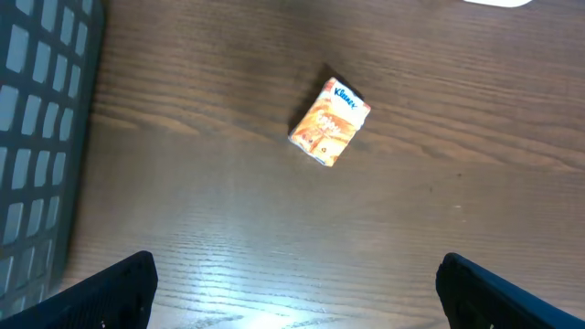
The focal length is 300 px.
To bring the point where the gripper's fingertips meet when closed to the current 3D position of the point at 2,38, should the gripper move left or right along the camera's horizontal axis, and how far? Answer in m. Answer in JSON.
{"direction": "left", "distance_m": 0.160}

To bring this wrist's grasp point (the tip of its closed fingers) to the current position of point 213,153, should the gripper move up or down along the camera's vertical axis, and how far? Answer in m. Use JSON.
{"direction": "up", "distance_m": 0.045}

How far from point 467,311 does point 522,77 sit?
0.383 meters

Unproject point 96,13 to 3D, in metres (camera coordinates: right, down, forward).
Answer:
(-0.182, -0.138, 0.267)

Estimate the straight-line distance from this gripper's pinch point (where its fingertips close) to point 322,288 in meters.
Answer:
0.244

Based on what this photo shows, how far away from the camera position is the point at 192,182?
302 millimetres

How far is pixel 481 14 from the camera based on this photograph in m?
0.348

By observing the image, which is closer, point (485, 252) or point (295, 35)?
point (295, 35)

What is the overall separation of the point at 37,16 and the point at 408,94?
1.068 ft

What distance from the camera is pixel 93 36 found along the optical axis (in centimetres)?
26.7

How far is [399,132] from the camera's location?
0.332 m

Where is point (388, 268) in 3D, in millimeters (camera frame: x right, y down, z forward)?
(102, 114, 327)

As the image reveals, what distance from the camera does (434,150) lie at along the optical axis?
33.7cm

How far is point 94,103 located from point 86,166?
63mm

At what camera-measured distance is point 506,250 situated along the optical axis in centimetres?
34.6

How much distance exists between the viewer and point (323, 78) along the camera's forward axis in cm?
32.1

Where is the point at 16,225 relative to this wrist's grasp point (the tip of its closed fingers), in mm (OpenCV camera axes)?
(-185, 7, 101)

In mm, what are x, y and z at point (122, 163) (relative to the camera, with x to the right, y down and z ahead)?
(-172, -2, 293)

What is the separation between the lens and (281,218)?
1.027 feet

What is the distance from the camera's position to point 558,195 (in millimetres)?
357

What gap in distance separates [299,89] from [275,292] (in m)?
0.217

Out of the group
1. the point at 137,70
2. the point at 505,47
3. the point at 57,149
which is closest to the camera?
the point at 57,149

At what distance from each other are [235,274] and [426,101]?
28.2 centimetres

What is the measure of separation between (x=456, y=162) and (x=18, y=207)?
0.397m

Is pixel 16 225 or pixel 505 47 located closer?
pixel 16 225

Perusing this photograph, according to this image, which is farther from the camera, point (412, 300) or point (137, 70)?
point (412, 300)

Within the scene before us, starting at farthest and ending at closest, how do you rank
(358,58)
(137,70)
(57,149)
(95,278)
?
(358,58) → (137,70) → (57,149) → (95,278)
